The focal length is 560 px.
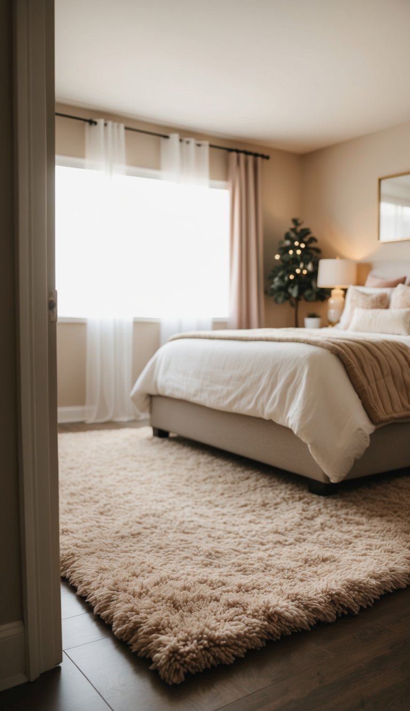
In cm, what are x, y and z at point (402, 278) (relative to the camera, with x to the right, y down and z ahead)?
(171, -66, 487)

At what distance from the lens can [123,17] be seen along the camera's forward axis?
3332mm

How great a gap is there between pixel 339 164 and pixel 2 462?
5342mm

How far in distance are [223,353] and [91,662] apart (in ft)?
7.06

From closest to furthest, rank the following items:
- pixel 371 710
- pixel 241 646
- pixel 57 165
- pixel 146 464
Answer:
pixel 371 710, pixel 241 646, pixel 146 464, pixel 57 165

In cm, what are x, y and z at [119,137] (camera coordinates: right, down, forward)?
(-75, -190, 491)

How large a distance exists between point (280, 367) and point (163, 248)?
2.67 m

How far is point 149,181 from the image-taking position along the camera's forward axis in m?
5.26

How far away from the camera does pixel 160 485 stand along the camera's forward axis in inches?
113

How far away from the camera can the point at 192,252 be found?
5348mm

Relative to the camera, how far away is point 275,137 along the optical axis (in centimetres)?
562

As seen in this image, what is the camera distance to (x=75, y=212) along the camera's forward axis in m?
4.82

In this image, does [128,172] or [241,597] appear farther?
[128,172]

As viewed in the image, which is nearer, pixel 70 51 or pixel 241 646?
pixel 241 646

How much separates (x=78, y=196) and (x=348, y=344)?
9.90 ft

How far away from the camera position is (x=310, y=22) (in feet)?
11.1

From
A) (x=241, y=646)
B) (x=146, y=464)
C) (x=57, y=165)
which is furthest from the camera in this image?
(x=57, y=165)

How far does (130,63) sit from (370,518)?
11.1 feet

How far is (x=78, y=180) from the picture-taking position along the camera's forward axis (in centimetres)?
486

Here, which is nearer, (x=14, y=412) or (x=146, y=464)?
(x=14, y=412)

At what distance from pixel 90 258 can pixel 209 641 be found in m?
3.86

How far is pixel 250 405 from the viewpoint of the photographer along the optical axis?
117 inches

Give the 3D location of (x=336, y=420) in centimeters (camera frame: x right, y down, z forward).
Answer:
(60, 30, 258)
